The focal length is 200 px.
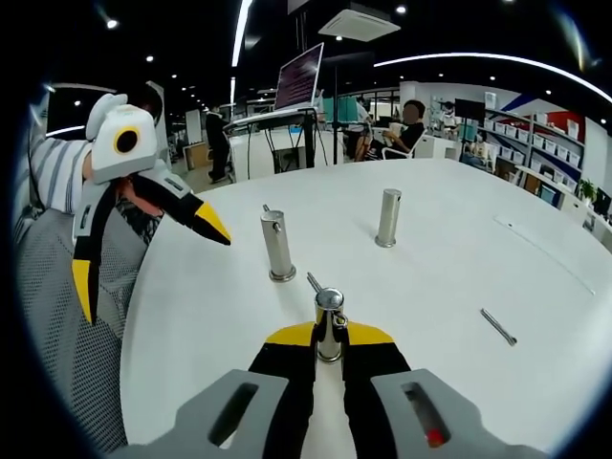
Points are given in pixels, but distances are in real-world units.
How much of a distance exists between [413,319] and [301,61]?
79.5cm

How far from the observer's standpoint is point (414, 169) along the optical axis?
548 mm

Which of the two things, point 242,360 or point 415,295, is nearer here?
point 242,360

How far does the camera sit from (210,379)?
0.096 metres

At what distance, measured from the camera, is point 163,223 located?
1.000 ft

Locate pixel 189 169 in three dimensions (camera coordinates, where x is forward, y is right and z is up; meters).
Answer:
(4.448, -3.470, 1.716)

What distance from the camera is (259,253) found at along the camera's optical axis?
0.722 ft

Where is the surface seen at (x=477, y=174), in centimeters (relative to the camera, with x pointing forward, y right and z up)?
(58.6, 61.9, 23.0)

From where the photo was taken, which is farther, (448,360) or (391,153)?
(391,153)

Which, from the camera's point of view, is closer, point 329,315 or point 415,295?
point 329,315

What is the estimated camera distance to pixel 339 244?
9.12 inches

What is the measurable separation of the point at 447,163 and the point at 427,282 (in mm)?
773

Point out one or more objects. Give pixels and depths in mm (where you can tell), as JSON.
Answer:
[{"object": "person", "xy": [404, 136], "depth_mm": 1842}, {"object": "dark ceiling", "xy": [459, 29]}, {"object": "raised laptop", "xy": [298, 77], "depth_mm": 553}]

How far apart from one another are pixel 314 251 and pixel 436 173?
513 mm

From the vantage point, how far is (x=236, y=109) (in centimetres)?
387.3

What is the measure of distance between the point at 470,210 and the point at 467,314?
0.262 m

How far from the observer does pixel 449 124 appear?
3.334m

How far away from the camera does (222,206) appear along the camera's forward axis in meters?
0.346
